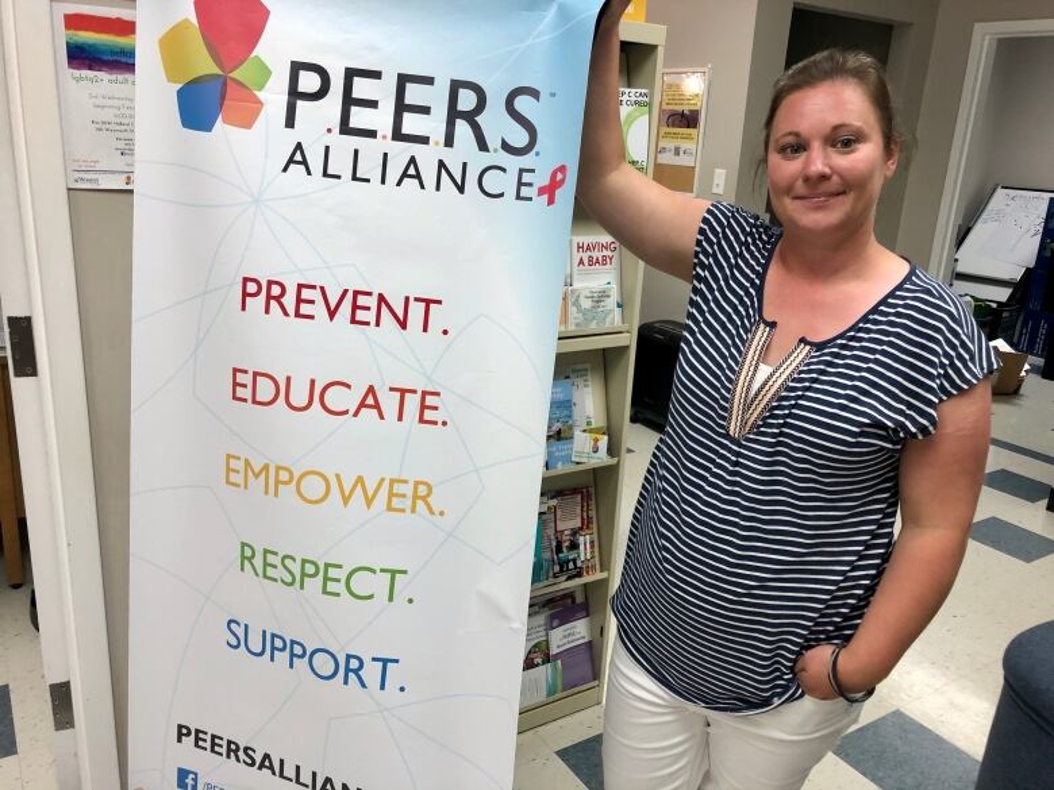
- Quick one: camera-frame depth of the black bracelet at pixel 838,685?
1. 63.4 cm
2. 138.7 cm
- 2. 138.7 cm
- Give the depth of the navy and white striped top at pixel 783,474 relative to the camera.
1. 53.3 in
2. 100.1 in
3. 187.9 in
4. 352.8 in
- 1. 53.3 in
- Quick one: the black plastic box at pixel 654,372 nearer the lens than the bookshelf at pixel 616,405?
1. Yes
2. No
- 2. No
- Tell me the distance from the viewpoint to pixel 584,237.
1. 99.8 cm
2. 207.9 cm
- 2. 207.9 cm
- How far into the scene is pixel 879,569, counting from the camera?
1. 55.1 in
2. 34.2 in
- 1. 55.1 in
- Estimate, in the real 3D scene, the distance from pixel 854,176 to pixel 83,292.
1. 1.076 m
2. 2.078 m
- 1. 1.076 m
